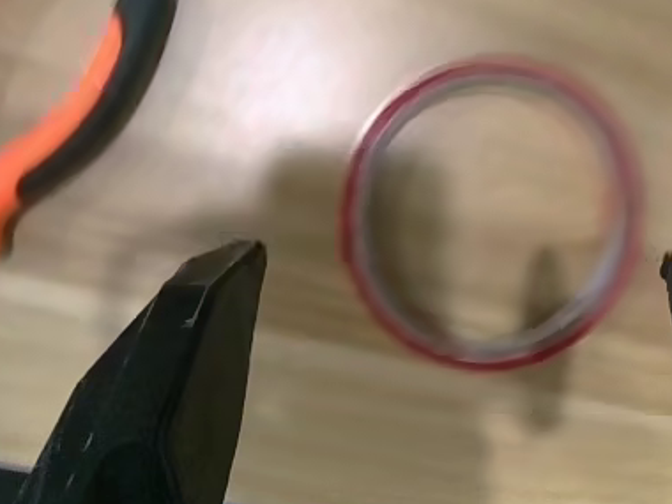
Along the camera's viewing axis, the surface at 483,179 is 22.0 cm out.
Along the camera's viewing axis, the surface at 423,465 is 23.2 cm out.
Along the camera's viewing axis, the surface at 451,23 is 21.0 cm out.
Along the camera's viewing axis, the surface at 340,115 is 21.3 cm out.
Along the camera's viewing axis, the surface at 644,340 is 23.3 cm out.
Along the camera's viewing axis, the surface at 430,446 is 23.2 cm out.
